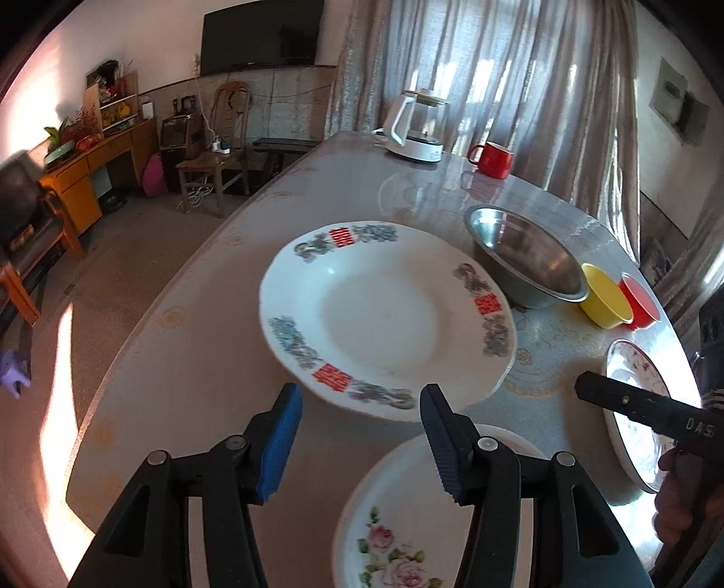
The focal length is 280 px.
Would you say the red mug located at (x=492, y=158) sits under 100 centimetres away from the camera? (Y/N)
Y.
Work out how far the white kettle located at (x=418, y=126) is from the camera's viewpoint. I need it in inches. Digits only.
19.9
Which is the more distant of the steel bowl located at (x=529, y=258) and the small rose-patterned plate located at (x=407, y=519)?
steel bowl
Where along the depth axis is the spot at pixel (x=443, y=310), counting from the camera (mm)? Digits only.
242
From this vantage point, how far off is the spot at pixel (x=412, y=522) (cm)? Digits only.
12.8
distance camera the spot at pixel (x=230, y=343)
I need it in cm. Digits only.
19.9
